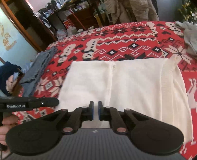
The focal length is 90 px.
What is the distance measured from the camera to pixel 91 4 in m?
1.195

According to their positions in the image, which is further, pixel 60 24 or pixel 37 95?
pixel 60 24

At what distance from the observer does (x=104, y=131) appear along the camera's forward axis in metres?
0.053

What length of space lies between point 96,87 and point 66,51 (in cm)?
28.8

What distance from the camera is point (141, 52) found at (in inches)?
8.94

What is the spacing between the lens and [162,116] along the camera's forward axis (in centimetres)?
11.5

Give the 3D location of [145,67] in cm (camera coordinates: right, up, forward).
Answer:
(11.3, 2.9, 17.9)

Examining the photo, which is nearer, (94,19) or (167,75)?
(167,75)

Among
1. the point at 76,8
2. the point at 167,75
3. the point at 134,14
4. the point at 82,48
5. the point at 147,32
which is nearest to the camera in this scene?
the point at 167,75

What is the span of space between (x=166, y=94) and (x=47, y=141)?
183 mm

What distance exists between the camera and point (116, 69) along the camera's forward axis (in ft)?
0.683

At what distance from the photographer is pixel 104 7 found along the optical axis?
125.4cm

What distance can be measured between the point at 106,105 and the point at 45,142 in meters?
0.142

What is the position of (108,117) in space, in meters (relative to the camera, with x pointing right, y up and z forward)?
(0.014, -0.038, 0.091)

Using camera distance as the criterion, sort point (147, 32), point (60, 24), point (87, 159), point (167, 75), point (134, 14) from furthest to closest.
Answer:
point (60, 24) → point (134, 14) → point (147, 32) → point (167, 75) → point (87, 159)

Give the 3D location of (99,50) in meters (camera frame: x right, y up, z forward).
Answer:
(0.016, 0.108, 0.305)

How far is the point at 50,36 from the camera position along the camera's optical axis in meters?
1.772

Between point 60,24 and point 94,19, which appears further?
point 60,24

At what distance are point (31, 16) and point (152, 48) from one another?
2339 millimetres

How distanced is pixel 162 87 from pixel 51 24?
90.21 inches

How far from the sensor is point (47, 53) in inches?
15.93

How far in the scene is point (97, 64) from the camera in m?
0.219

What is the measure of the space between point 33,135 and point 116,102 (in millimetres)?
149
